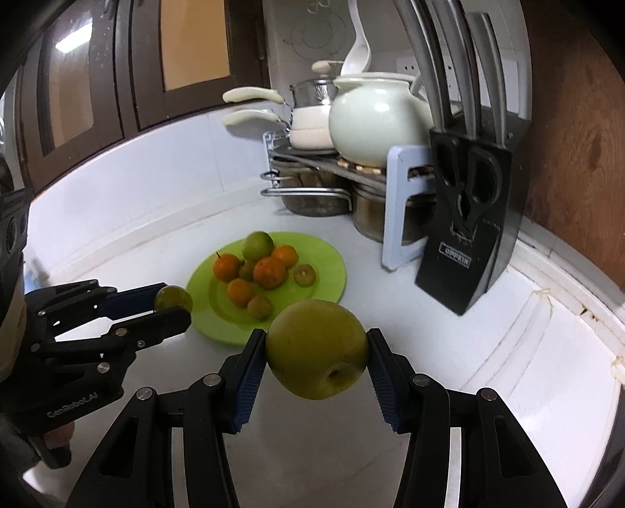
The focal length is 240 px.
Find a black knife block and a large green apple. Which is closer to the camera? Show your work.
Black knife block: pixel (465, 234), depth ≈ 22.1 cm
Large green apple: pixel (317, 349), depth ≈ 9.7 cm
Depths: 9.7 < 22.1
Closer to the camera: large green apple
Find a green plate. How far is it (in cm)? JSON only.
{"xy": [328, 273], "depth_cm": 31.5}
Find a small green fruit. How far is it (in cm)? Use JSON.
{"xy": [172, 297], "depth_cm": 13.5}
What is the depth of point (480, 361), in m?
0.201
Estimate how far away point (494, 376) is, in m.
0.182
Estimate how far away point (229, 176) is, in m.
0.538
